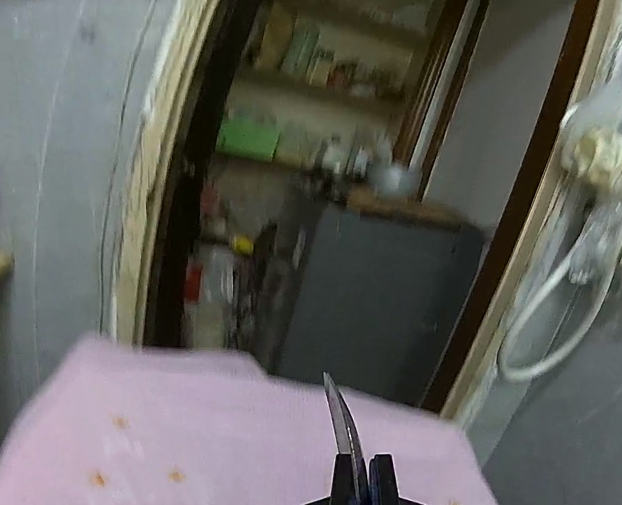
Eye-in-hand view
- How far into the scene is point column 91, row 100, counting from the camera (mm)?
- Approximately 594 millimeters.
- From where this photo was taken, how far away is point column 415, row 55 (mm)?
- Approximately 1917 millimeters.
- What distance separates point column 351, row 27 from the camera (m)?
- Approximately 1.860 meters.
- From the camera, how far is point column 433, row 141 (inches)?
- Approximately 70.8 inches.
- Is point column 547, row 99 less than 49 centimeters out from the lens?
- No.
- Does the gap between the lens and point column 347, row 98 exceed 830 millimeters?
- Yes.
